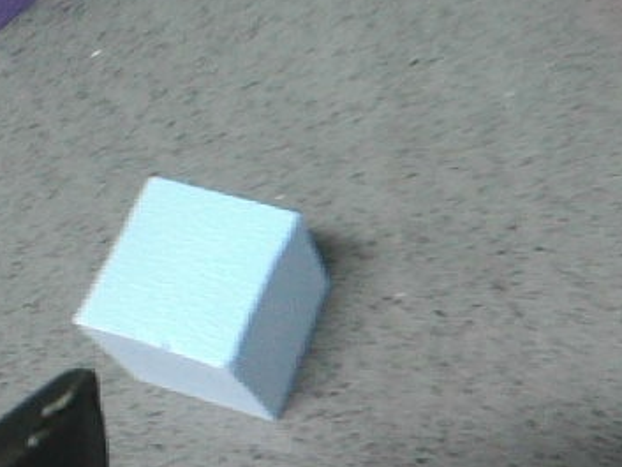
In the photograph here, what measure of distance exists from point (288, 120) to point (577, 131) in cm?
13.1

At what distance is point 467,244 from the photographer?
353 millimetres

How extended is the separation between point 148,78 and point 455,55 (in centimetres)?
14.8

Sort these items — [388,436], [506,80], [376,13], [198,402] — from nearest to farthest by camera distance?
[388,436] < [198,402] < [506,80] < [376,13]

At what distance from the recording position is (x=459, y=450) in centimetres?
31.5

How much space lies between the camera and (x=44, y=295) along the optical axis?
0.377 meters

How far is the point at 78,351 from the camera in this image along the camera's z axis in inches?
14.28

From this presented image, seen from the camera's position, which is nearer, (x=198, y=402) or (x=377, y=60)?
(x=198, y=402)

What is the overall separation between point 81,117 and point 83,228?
0.204 feet

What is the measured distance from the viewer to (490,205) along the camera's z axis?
1.179 feet

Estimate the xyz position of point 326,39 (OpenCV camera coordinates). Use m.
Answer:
(0.008, -0.094, 0.420)

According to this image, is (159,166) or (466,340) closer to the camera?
(466,340)

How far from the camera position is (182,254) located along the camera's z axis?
0.305 meters

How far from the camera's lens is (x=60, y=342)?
0.366 m

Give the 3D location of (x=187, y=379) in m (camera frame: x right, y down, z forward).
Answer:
(-0.043, 0.052, 0.319)

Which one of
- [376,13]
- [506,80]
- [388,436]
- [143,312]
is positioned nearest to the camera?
[143,312]

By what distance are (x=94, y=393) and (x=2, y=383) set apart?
0.278 meters

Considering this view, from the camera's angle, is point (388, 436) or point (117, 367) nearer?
point (388, 436)

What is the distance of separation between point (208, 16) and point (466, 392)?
232 millimetres

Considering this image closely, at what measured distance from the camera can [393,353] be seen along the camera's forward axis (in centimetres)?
33.7

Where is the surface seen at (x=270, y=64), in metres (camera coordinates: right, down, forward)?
(-0.019, -0.081, 0.418)

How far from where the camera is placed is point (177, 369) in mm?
310

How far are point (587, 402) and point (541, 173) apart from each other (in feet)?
0.328
